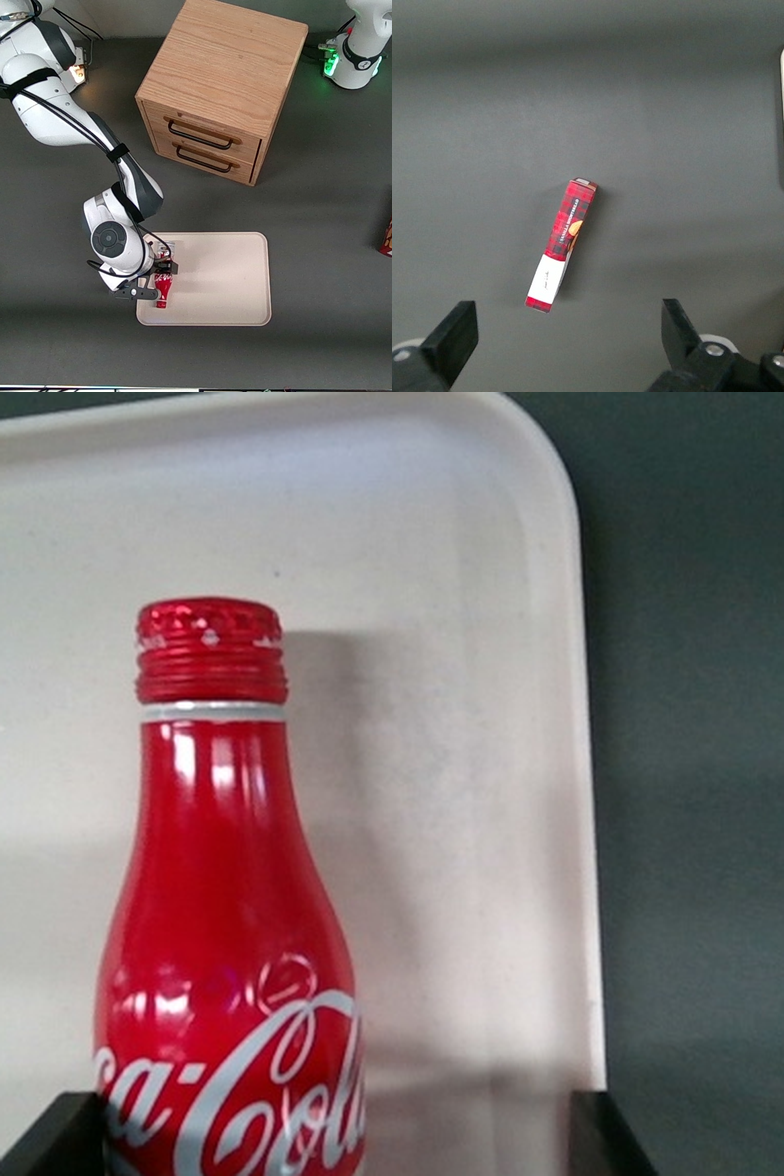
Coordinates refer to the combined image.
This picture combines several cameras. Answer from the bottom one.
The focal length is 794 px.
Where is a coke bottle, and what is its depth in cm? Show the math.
Position in the image: (234, 1019)
Edges: (102, 972), (350, 957)
Size in the image = √((350 - 102)² + (972 - 957)²) = 248 px
Physical size ≈ 4.5 cm
Distance = focal length × physical size / size in the image = 794 × 4.5 / 248 = 14.4 cm
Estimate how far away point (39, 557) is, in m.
0.19
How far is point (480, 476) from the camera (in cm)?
17.5
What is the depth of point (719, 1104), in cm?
18.4
